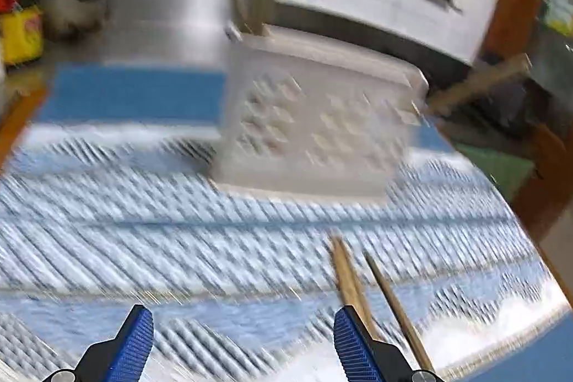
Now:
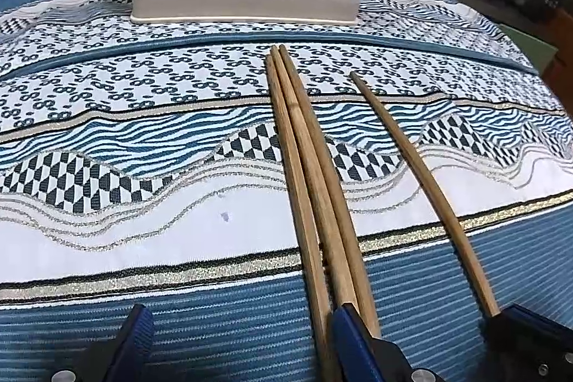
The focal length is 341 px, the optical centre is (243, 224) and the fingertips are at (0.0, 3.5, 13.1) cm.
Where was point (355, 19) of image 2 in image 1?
[384, 195]
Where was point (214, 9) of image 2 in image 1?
[280, 186]
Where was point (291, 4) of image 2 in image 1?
[339, 184]
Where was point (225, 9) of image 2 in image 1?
[288, 186]
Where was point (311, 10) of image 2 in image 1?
[353, 190]
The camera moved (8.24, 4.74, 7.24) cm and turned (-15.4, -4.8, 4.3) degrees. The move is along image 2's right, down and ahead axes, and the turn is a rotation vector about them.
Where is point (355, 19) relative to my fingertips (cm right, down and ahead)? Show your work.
Match in image 1: (384, 195)
Lens distortion: too large to triangulate
Depth ≈ 24.6 cm
Right of the camera ≈ 9.7 cm
Down from the camera ≈ -17.9 cm
Offset = (right, down, depth) − fingertips = (9.7, -17.9, 24.6) − (0.0, 3.5, 13.1) = (9.7, -21.4, 11.5) cm
Between the fingers? no
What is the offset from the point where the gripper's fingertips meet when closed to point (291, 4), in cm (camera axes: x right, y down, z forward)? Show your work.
Match in image 1: (339, 184)
Lens distortion: large, but it mostly cancels out here
With the camera's turn undone = (339, 184) rotated by (15.4, 4.8, -4.3) degrees = (372, 74)
Parallax in x = 372 − 291 = 81 px
Pixels from centre = 372 − 243 = 129 px
Depth = (focal length × move right − pixels from centre × move ahead) ÷ parallax = (341 × 8.24 − 129 × 7.24) ÷ 81 = (2809.84 − 933.96) ÷ 81 = 1875.88 ÷ 81 = 23.2 cm
Right of the camera ≈ 3.9 cm
Down from the camera ≈ -17.7 cm
Offset = (right, down, depth) − fingertips = (3.9, -17.7, 23.2) − (0.0, 3.5, 13.1) = (3.9, -21.2, 10.1) cm
Between the fingers? no
